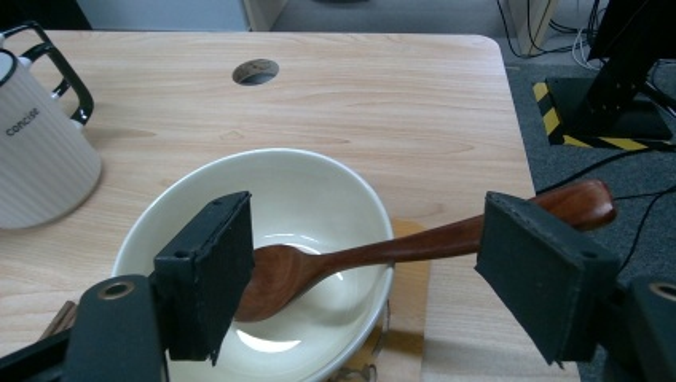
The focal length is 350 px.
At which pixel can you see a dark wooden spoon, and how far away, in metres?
(383, 249), 0.141 metres

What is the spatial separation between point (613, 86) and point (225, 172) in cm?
129.0

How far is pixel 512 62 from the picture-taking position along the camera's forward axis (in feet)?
4.39

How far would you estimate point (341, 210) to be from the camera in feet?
0.61

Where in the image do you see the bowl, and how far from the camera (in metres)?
[319,182], 0.187 metres

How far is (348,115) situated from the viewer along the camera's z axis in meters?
0.31

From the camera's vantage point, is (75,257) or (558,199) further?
(75,257)

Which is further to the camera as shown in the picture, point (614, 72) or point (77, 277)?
point (614, 72)

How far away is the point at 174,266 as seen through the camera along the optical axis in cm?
6.6

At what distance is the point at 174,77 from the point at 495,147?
325 millimetres

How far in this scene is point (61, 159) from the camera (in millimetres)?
239

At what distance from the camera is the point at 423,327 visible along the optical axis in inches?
7.34

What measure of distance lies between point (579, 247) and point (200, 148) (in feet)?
0.93

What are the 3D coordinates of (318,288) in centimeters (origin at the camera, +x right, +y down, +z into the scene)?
(-1.1, 5.8, 20.6)

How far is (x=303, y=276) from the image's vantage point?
0.540 ft

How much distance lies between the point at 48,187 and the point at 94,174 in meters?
0.03

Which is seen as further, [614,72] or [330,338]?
[614,72]

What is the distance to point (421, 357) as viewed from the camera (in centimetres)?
17.8

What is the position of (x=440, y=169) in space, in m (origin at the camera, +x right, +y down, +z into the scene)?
(0.078, -0.016, 0.258)
